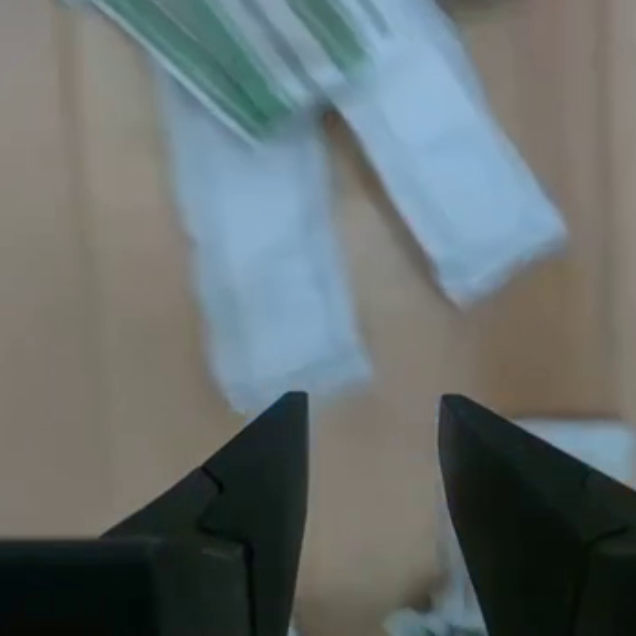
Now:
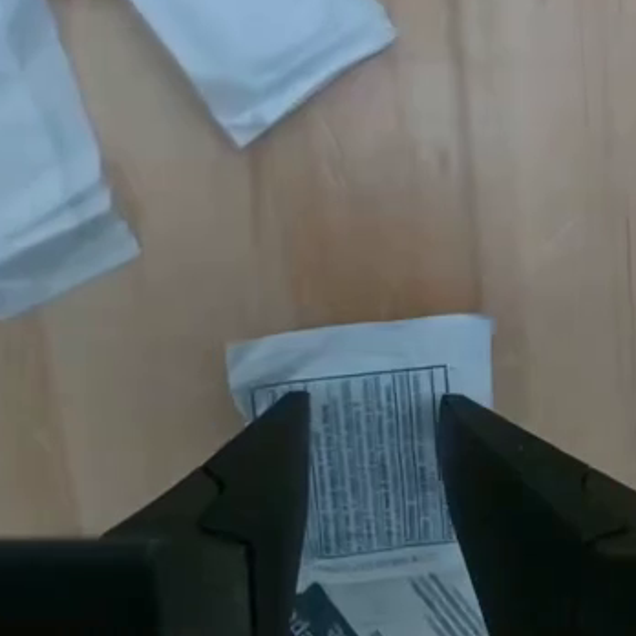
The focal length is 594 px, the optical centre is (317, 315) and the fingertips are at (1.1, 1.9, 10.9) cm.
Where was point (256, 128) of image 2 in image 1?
[469, 293]
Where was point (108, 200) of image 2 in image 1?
[354, 337]
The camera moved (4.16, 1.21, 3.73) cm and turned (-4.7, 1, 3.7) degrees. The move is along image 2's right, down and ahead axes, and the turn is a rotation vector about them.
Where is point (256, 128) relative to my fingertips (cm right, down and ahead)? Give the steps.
In image 1: (469, 293)
Lens distortion: small
Corrected for the turn = (469, 293) rotated by (4.7, -1, -3.7) degrees = (456, 235)
Shift in x = 456 - 256 = 200 px
Pixels from centre = 456 - 317 = 139 px
Depth = (focal length * move right - pixels from centre * move ahead) / shift = (594 * 4.16 - 139 * 3.73) / 200 = (2471.04 - 518.47) / 200 = 1952.57 / 200 = 9.8 cm
Right of the camera = (x - centre x) * depth / focal length = (256 - 317) * 9.8 / 594 = -1.0 cm
Down from the camera = (y - centre y) * depth / focal length = (128 - 315) * 9.8 / 594 = -3.1 cm
Offset = (right, down, depth) - fingertips = (-1.0, -3.1, 9.8) - (1.1, 1.9, 10.9) = (-2.1, -5.0, -1.1) cm
Would the fingertips close on that exact spot? no
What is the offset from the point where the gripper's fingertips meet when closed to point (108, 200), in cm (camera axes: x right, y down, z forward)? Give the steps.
In image 1: (354, 337)
Lens distortion: small
Corrected for the turn = (354, 337) rotated by (4.7, -1, -3.7) degrees = (343, 286)
Shift in x = 343 - 108 = 235 px
Pixels from centre = 343 - 317 = 26 px
Depth = (focal length * move right - pixels from centre * move ahead) / shift = (594 * 4.16 - 26 * 3.73) / 235 = (2471.04 - 96.98) / 235 = 2374.06 / 235 = 10.1 cm
Right of the camera = (x - centre x) * depth / focal length = (108 - 317) * 10.1 / 594 = -3.6 cm
Down from the camera = (y - centre y) * depth / focal length = (200 - 315) * 10.1 / 594 = -2.0 cm
Offset = (right, down, depth) - fingertips = (-3.6, -2.0, 10.1) - (1.1, 1.9, 10.9) = (-4.7, -3.9, -0.8) cm
Would the fingertips close on that exact spot? no
